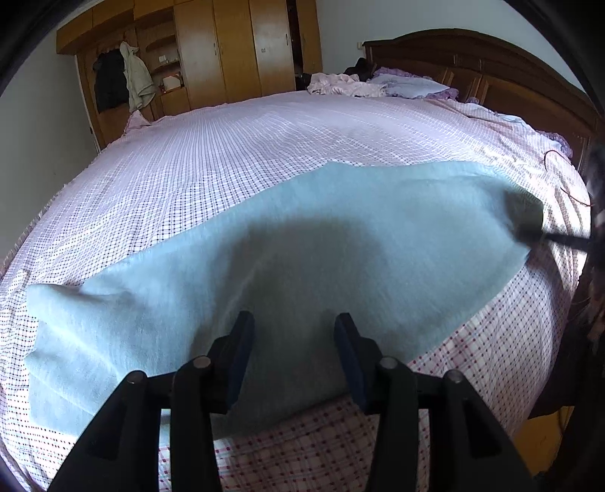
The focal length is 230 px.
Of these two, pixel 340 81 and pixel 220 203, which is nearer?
pixel 220 203

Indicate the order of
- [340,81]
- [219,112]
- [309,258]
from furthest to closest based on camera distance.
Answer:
[340,81] > [219,112] > [309,258]

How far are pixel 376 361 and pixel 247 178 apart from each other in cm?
24.8

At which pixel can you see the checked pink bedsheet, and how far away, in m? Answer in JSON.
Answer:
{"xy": [235, 151], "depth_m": 0.349}

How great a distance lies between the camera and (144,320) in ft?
0.43

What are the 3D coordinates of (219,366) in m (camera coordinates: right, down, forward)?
(-0.026, 0.039, 0.074)

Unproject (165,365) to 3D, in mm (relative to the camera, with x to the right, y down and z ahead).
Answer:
(-73, 62, 110)

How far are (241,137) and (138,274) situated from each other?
0.37 meters

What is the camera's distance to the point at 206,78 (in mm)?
1753

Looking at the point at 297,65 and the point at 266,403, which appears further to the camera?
the point at 297,65

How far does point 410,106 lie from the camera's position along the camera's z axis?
61.8cm

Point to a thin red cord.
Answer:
(570, 195)

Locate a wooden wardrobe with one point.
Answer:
[227, 53]

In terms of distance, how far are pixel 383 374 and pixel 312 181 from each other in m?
0.21

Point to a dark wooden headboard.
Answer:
[492,76]

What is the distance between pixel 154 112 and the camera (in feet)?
6.67

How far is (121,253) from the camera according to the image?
0.627ft

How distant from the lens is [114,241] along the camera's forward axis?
0.679ft

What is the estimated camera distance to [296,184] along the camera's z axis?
0.24 m

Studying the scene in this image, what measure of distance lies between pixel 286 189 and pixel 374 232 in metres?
0.10

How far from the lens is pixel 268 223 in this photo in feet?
0.64
